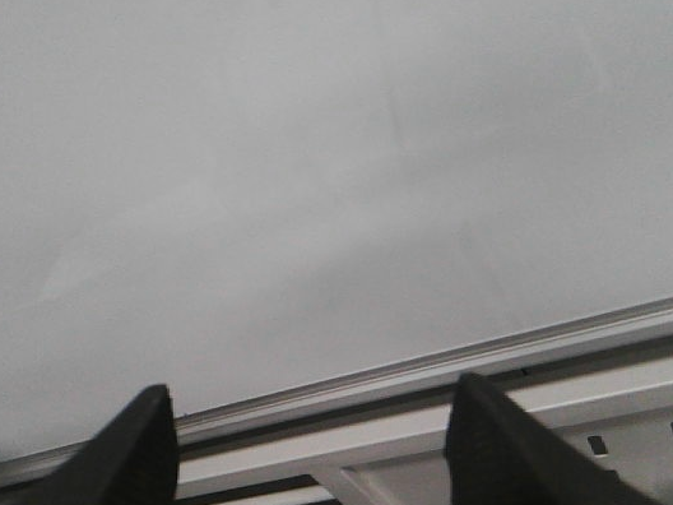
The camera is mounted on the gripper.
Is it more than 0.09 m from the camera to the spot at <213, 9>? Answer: yes
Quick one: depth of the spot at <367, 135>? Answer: 0.200 m
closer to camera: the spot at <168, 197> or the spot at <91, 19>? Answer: the spot at <91, 19>
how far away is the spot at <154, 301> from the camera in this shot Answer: 0.259 m
